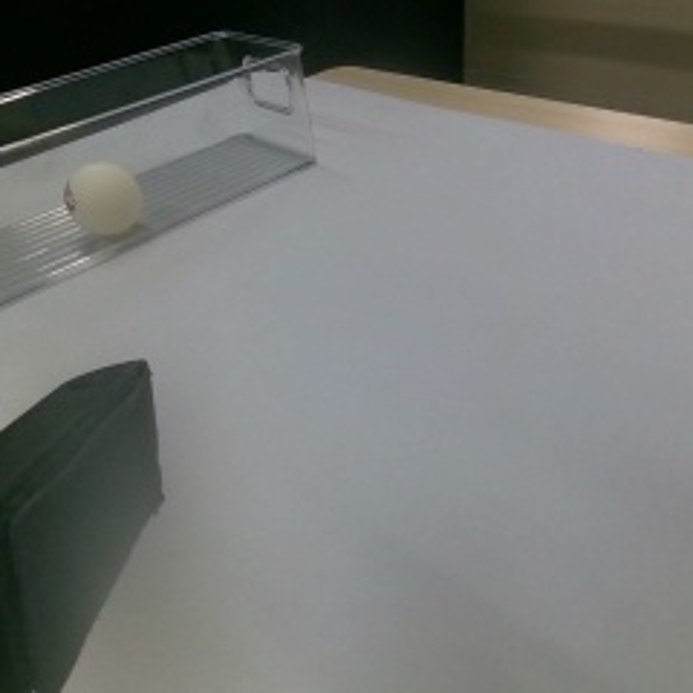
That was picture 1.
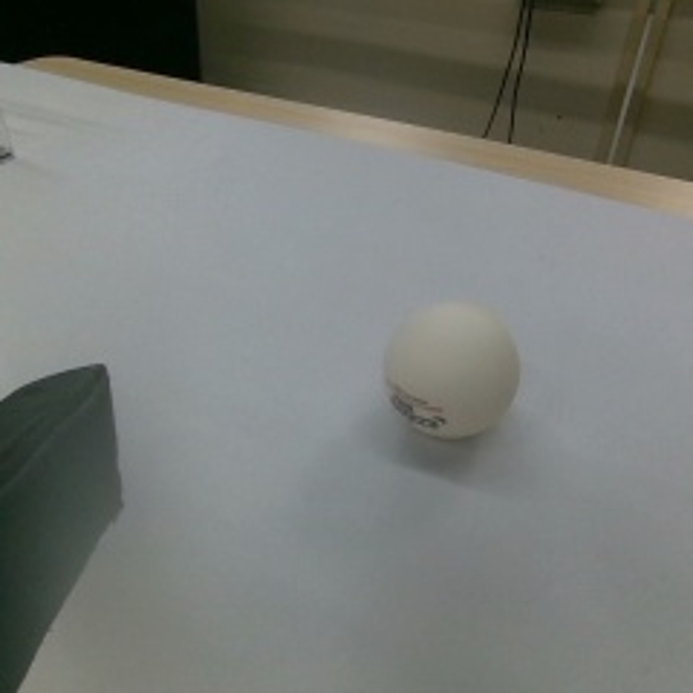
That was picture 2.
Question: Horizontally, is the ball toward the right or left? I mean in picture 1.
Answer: Left

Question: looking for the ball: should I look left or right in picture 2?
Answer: Right

